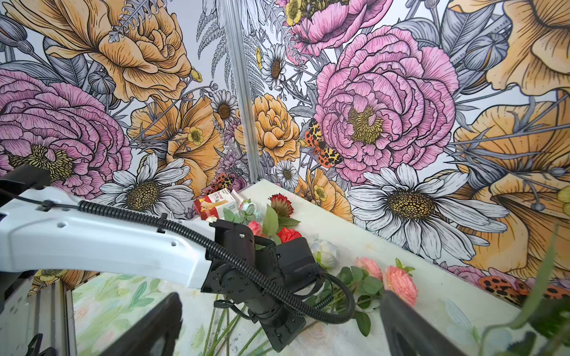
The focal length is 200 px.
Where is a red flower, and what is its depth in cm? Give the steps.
Pixel: (282, 206)
Edge pixels: (273, 194), (290, 216)
Size in pixels = sqrt((290 - 273)^2 + (216 - 194)^2) = 28 px
True size ≈ 9.2 cm
Depth = focal length * true size / size in pixels = 200 * 9.2 / 28 = 65.7 cm
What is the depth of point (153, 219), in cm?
22.3
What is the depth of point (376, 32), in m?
0.421
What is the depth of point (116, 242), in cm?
20.3
